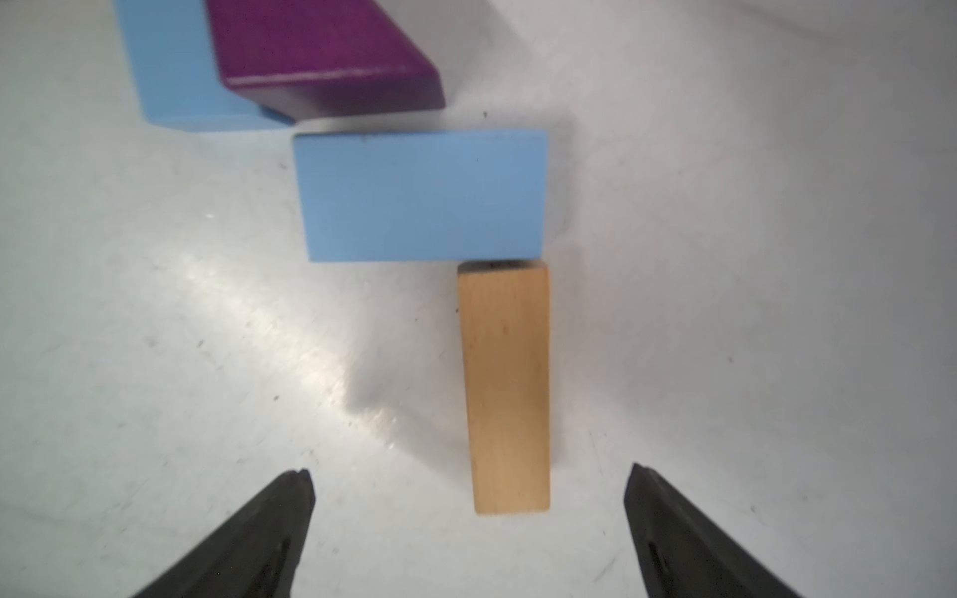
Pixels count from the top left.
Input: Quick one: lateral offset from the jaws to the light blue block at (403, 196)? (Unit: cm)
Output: 1.6 left
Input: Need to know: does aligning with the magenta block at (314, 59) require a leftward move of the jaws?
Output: yes
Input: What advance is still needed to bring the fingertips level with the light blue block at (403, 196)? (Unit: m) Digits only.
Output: 0.018
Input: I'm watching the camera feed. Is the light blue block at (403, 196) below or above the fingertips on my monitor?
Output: above
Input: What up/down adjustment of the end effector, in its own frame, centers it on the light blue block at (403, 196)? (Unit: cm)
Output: 7.3 up
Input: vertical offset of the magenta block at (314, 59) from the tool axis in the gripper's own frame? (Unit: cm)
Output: 9.7 up
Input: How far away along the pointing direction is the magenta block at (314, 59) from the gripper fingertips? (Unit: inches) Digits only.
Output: 0.4
